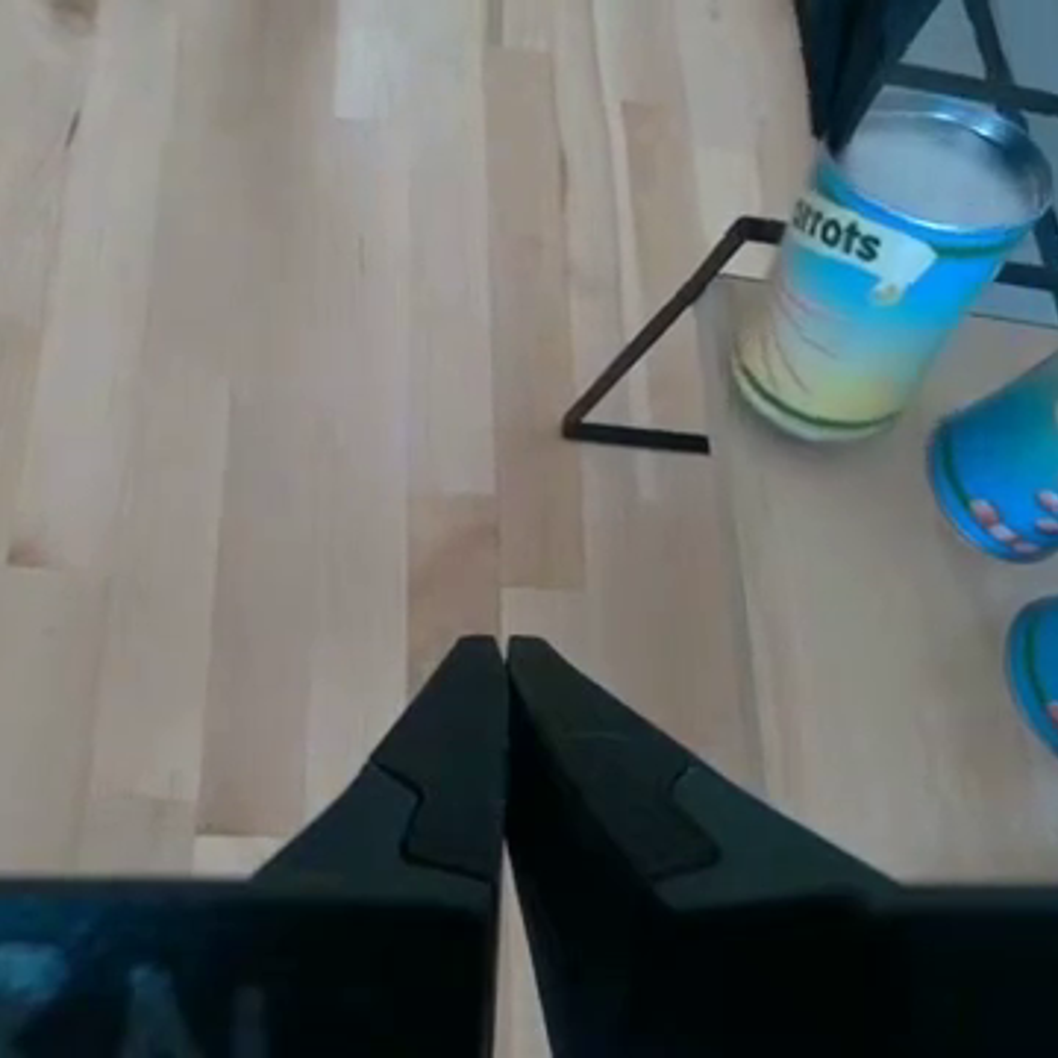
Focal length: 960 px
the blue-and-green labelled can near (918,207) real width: 6.3 cm
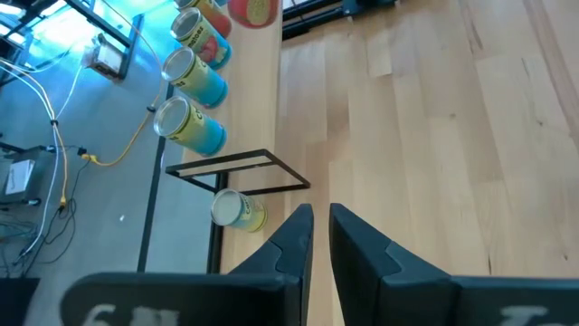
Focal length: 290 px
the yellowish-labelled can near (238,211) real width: 6.2 cm
